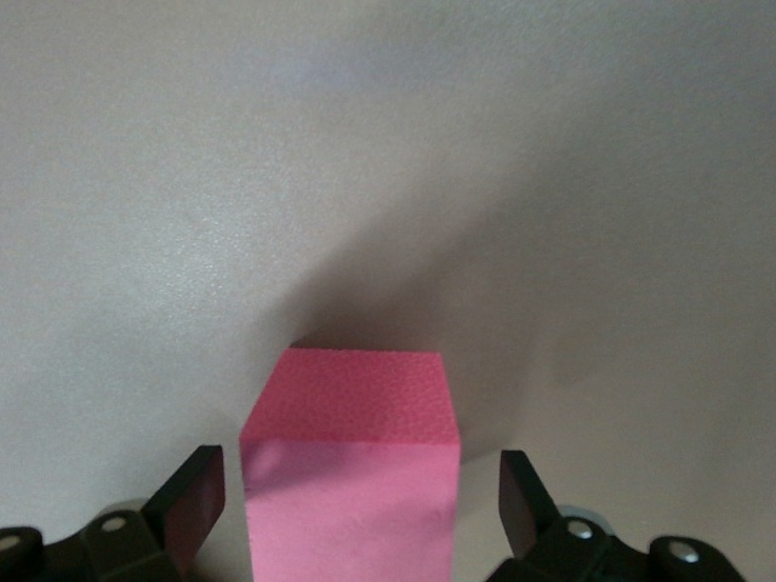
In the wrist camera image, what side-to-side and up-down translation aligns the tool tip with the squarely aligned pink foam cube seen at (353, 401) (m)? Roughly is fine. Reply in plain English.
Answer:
The end effector points straight at the squarely aligned pink foam cube seen at (353, 401) after shifting 0.00 m to the left and 0.03 m up.
